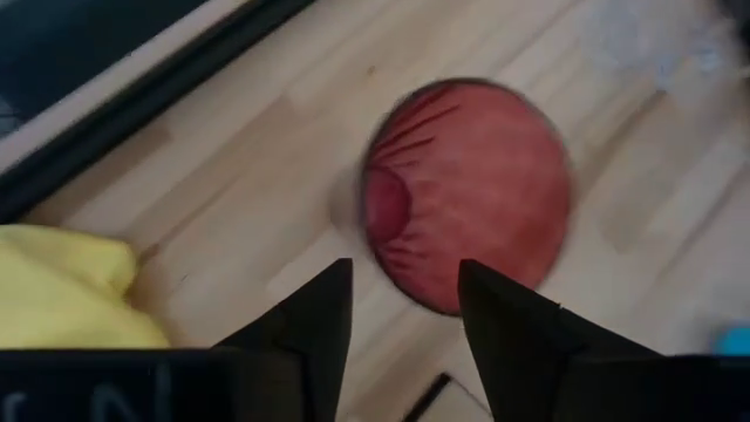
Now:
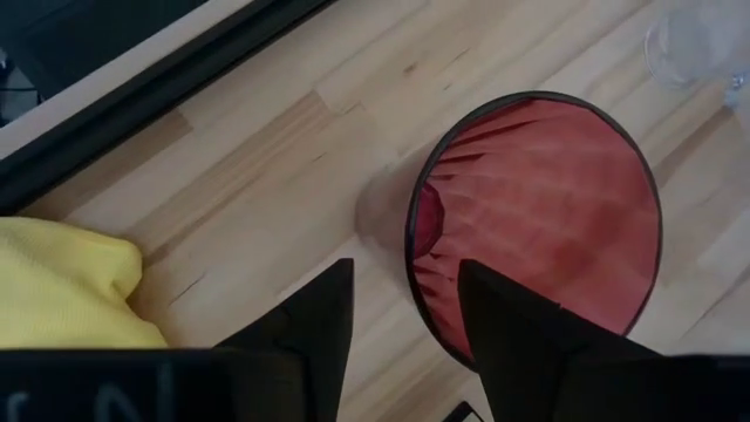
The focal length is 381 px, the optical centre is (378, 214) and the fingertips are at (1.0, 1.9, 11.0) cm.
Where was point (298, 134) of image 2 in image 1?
[272, 136]
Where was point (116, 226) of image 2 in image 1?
[110, 228]
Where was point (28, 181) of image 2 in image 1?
[26, 191]
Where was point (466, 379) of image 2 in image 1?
[447, 351]
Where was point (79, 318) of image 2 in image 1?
[78, 317]
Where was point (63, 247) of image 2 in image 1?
[62, 251]
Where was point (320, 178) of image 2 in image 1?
[295, 176]
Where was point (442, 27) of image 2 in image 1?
[399, 30]
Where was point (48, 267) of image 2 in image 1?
[51, 267]
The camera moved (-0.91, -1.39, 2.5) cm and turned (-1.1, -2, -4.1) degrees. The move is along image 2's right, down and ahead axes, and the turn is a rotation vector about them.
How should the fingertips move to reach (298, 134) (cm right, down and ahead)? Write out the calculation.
Match in image 1: (272, 136)
Lens distortion: small
Without the rotation = (272, 136) rotated by (1.1, 2, 4.1) degrees = (292, 122)
Shift in y = 122 - 134 = -12 px
Pixels from centre = 122 - 214 = -92 px
Depth = (focal length * move down - pixels from centre * move ahead) / shift = (381 * (-1.39) - (-92) * 2.5) / (-12) = (-529.59 - (-230)) / (-12) = -299.59 / (-12) = 25.0 cm
Right of the camera = (x - centre x) * depth / focal length = (298 - 378) * 25.0 / 381 = -5.2 cm
Down from the camera = (y - centre y) * depth / focal length = (134 - 214) * 25.0 / 381 = -5.2 cm
From the fingertips = (right, down, depth) - fingertips = (-5.2, -5.2, 25.0) - (1.0, 1.9, 11.0) = (-6.2, -7.1, 14.0) cm
If I closed now, would that point be between the fingertips? no
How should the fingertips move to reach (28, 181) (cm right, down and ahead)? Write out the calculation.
Match in image 1: (26, 191)
Lens distortion: small
Without the rotation = (26, 191) rotated by (1.1, 2, 4.1) degrees = (52, 161)
Shift in x = 52 - 28 = 24 px
Pixels from centre = 52 - 378 = -326 px
Depth = (focal length * move right - pixels from centre * move ahead) / shift = (381 * (-0.91) - (-326) * 2.5) / 24 = (-346.71 - (-815)) / 24 = 468.29 / 24 = 19.5 cm
Right of the camera: about -18.2 cm
Down from the camera: about -1.7 cm
From the fingertips = (right, down, depth) - fingertips = (-18.2, -1.7, 19.5) - (1.0, 1.9, 11.0) = (-19.2, -3.6, 8.5) cm
If I closed now, would that point be between the fingertips? no
